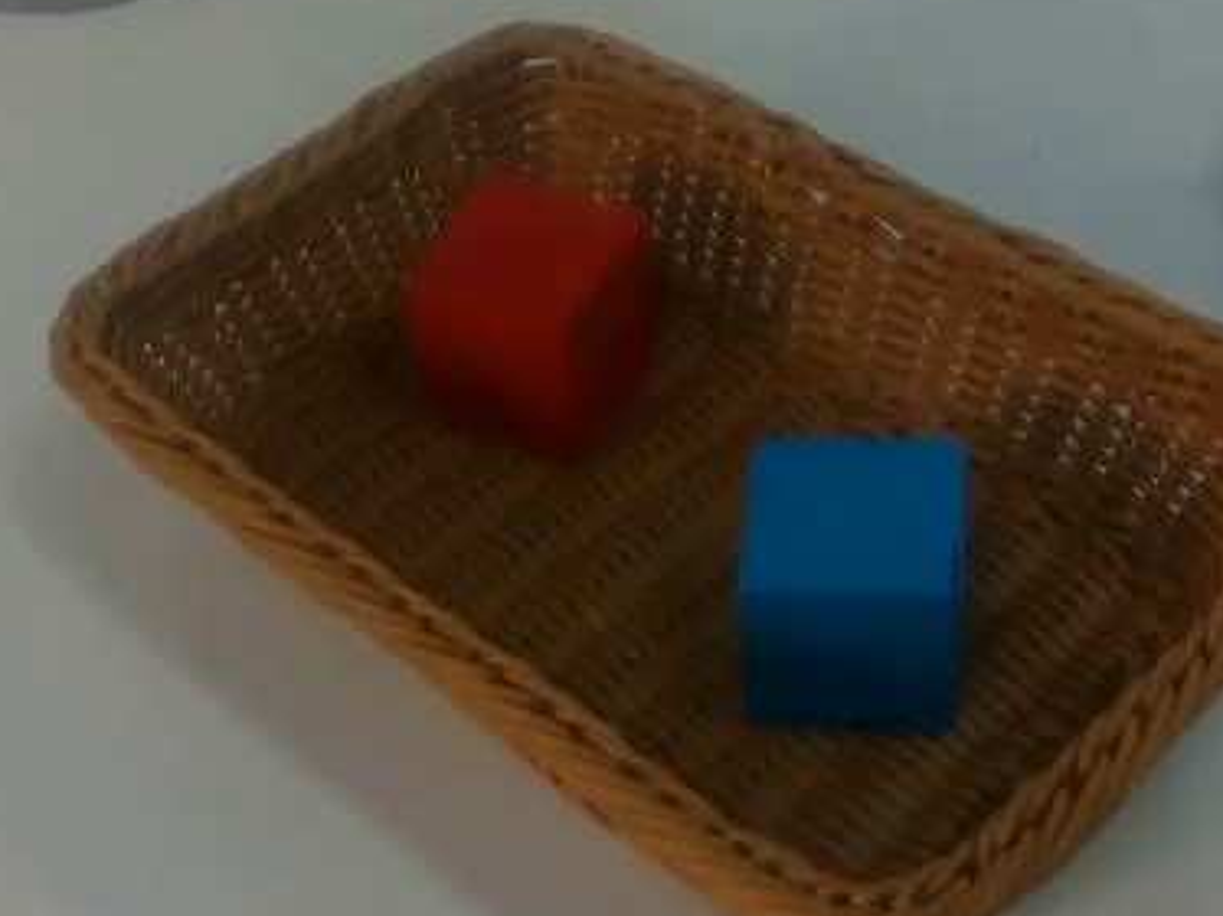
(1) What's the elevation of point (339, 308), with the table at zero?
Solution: 2.1 centimeters
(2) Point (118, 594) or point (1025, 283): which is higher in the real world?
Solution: point (1025, 283)
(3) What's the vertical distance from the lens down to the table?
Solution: 39.6 centimeters
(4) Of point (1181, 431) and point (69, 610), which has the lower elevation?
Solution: point (69, 610)
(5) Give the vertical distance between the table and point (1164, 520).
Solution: 2.1 centimeters
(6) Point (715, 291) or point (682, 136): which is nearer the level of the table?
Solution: point (715, 291)
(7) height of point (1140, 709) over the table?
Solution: 6.1 centimeters
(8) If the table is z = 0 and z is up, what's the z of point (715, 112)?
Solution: 6.1 centimeters
